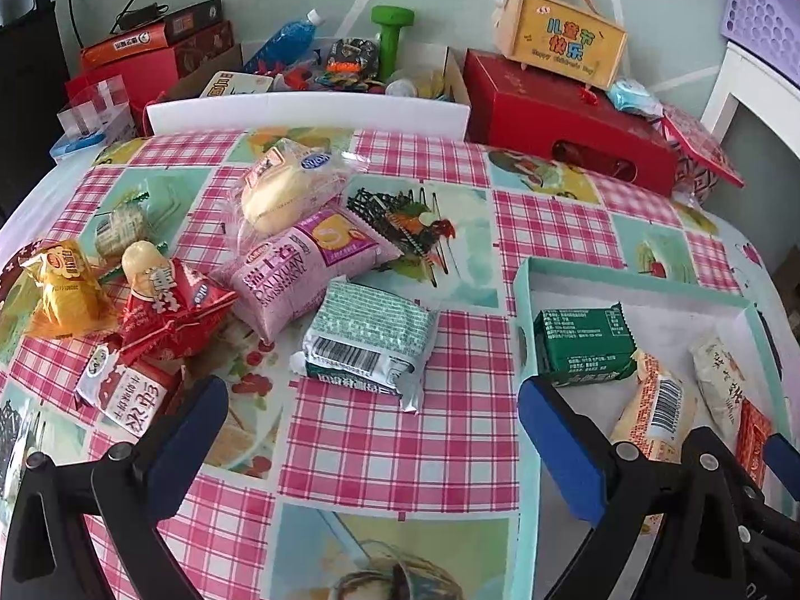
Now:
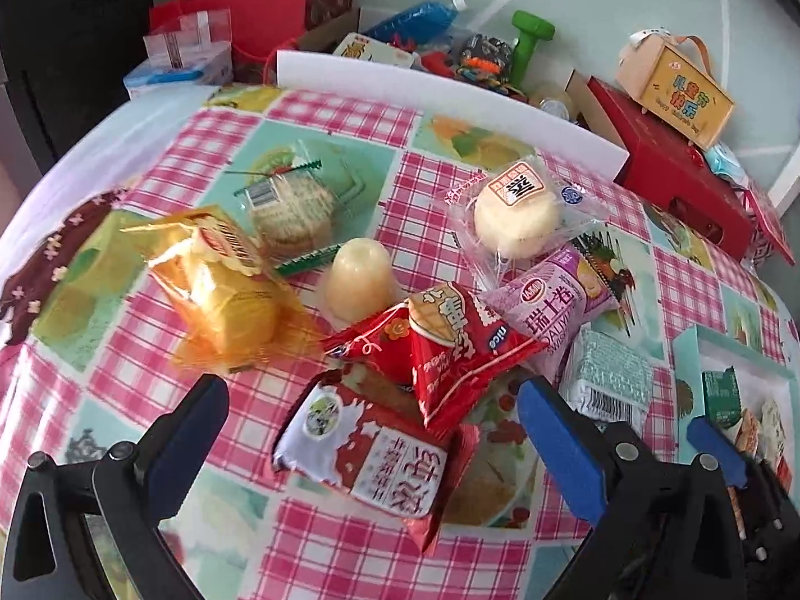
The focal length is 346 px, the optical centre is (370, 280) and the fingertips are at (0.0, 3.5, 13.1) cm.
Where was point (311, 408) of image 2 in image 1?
[93, 357]
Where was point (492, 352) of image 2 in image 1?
[196, 306]
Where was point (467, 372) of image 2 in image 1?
[170, 321]
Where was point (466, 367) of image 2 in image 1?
[171, 318]
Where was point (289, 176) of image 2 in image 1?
[121, 209]
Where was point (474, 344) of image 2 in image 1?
[180, 301]
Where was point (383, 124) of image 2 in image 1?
[209, 149]
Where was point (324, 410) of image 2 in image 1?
[99, 357]
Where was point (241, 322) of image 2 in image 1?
[66, 309]
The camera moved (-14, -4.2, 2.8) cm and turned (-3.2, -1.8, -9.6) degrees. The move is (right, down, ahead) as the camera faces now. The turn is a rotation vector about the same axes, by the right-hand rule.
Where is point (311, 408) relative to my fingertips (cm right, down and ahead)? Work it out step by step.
Match in image 1: (93, 357)
Lens distortion: too large to triangulate
Depth ≈ 13.1 cm
Right of the camera ≈ -2.4 cm
Down from the camera ≈ 5.1 cm
From the fingertips = (right, down, depth) - fingertips = (-2.4, 5.1, 13.1) - (0.0, 3.5, 13.1) = (-2.4, 1.6, 0.0) cm
Between the fingers? maybe
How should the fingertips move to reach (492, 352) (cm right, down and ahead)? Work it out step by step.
Match in image 1: (196, 306)
Lens distortion: too large to triangulate
Depth ≈ 14.0 cm
Right of the camera ≈ 5.2 cm
Down from the camera ≈ 3.1 cm
From the fingertips = (right, down, depth) - fingertips = (5.2, 3.1, 14.0) - (0.0, 3.5, 13.1) = (5.2, -0.4, 0.9) cm
Between the fingers? no
